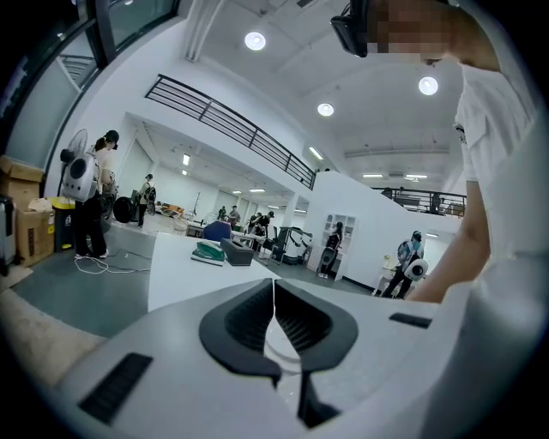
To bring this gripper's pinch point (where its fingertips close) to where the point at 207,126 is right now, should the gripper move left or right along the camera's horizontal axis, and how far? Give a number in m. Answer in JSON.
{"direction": "left", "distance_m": 1.558}

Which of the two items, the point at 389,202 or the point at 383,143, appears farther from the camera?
the point at 383,143

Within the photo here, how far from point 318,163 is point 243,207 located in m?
3.958

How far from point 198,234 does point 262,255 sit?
6.157 ft

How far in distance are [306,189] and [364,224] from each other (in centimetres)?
240.2

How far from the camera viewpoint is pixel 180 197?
16.785ft

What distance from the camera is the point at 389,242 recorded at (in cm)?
281.3

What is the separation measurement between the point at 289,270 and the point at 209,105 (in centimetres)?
470.8

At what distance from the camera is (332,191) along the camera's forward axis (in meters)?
4.272

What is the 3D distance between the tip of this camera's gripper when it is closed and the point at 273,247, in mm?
3201

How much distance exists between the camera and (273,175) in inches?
152.14

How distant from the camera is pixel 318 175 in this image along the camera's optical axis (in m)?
4.782

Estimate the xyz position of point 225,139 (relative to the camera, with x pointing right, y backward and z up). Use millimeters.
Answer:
(-1182, -2803, 1896)

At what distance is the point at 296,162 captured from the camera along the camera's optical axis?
14.961 feet

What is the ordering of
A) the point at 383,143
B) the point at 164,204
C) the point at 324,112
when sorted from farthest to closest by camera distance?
the point at 164,204, the point at 383,143, the point at 324,112

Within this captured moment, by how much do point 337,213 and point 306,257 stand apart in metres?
1.783

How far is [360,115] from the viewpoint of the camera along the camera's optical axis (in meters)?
3.306

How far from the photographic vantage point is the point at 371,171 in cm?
546.3

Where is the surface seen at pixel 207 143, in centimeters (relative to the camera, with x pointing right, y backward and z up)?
(-150.7, -253.7, 165.9)

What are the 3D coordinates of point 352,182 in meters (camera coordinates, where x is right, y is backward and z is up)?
(2.703, -3.890, 1.147)

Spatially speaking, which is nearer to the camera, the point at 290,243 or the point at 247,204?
the point at 290,243

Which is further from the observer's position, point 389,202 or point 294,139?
point 294,139

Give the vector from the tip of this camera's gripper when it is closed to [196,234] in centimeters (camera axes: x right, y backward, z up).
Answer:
(-196.4, -290.4, -42.4)

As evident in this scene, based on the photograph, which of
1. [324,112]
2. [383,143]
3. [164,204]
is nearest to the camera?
[324,112]

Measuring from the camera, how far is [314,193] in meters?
4.691

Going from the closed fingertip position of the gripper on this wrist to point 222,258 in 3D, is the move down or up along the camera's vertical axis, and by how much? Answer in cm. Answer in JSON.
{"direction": "down", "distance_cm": 15.6}

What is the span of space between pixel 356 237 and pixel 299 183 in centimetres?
265.9
